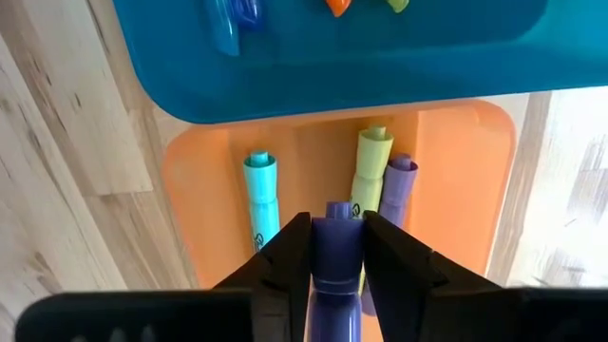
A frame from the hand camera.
To wedge a folded napkin into the gap between the lilac marker seen at (399, 195) and the teal marker seen at (260, 199), which side of the lilac marker seen at (399, 195) should it go against, from the camera's view: left or right?
a) right b) left
b
After a horizontal flip of the picture, which one should I tell a viewer is the rightmost, the lilac marker seen at (399, 195) or the teal marker seen at (260, 199)?
a) the lilac marker b) the teal marker
b
Where should a robot be, right or left of the orange tray seen at (446, 171), to pull it away from the side edge of the picture it's nearest?
a) right b) left
b
